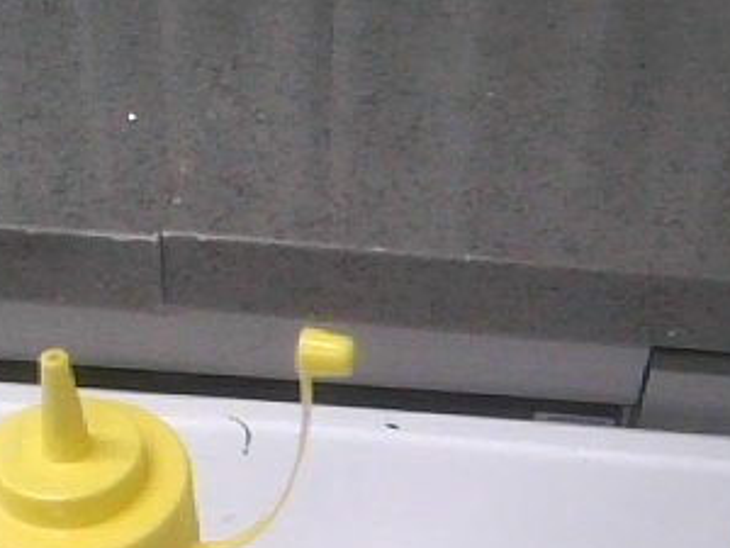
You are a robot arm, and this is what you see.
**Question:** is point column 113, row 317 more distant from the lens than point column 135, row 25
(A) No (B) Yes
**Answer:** (A) No

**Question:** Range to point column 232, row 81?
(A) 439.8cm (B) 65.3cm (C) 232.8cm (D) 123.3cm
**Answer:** (B) 65.3cm

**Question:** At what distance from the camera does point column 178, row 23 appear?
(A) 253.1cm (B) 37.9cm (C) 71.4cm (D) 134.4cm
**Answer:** (C) 71.4cm

